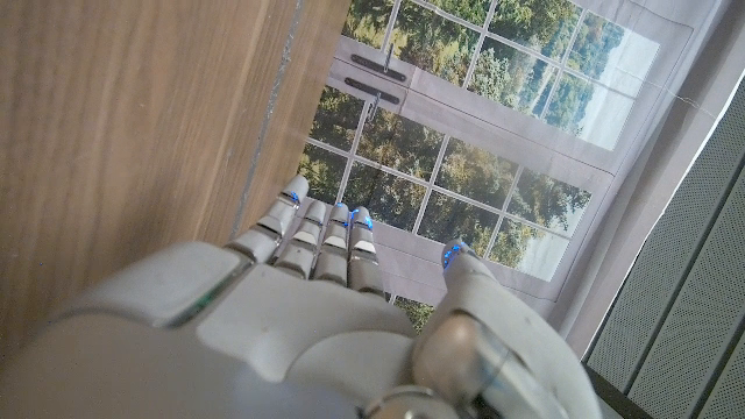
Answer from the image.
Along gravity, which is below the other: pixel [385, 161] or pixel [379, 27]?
Pixel [379, 27].
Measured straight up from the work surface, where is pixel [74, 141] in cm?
0.0 cm.
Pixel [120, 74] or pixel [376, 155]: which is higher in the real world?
Pixel [376, 155].
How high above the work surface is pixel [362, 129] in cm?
10.3 cm.
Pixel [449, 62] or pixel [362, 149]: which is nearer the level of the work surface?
Pixel [362, 149].
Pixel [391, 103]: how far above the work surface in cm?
14.5 cm.
